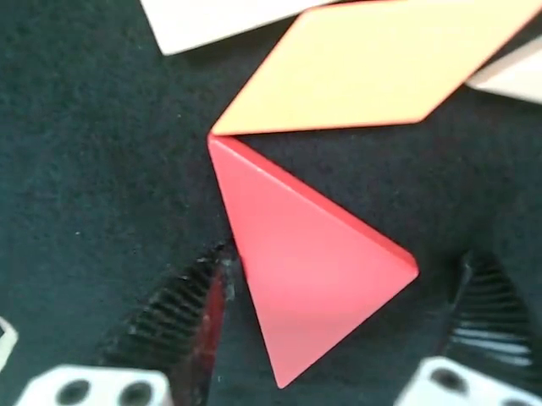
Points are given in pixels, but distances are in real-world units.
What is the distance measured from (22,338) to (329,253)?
0.12 meters

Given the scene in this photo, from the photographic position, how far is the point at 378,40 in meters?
0.08

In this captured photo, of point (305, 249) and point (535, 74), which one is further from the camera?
point (305, 249)

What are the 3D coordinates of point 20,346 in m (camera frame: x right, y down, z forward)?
(-0.090, 0.055, 0.142)

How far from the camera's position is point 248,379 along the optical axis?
14.6cm

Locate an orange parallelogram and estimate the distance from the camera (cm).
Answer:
[373,68], 8.3 cm

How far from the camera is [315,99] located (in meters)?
0.09

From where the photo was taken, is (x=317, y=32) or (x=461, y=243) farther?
(x=461, y=243)

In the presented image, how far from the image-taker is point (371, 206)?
10.7cm

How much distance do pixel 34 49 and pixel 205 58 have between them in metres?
0.04

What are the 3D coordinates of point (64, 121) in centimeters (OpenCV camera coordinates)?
(-5.1, -1.9, 9.9)

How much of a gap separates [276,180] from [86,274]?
0.229 ft

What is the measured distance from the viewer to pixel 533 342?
0.08 metres

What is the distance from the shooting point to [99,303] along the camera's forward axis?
12.8cm

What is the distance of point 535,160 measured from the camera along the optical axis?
10.1 centimetres

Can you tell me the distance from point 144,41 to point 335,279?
0.08 meters

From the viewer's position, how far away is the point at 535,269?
117 millimetres

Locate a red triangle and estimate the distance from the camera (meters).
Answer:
(313, 280), 0.113 meters

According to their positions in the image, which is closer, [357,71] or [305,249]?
[357,71]
